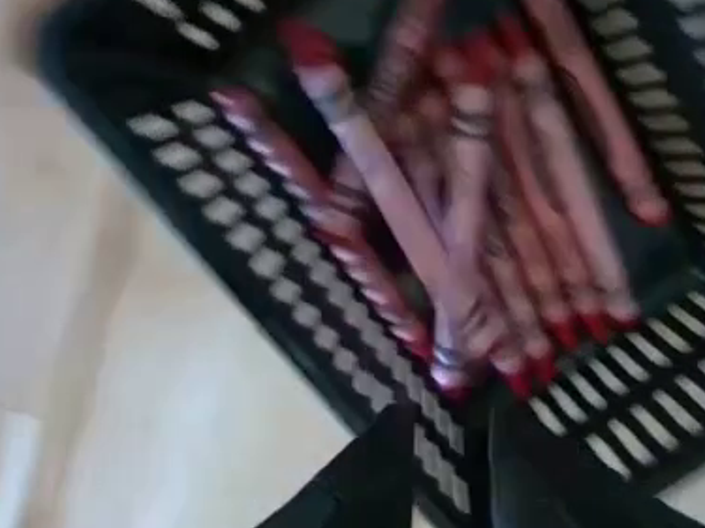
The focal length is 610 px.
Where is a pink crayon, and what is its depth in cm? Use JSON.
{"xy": [273, 145], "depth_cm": 14.6}
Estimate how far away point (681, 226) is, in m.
0.17
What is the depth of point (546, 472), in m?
0.08
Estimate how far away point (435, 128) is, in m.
0.15
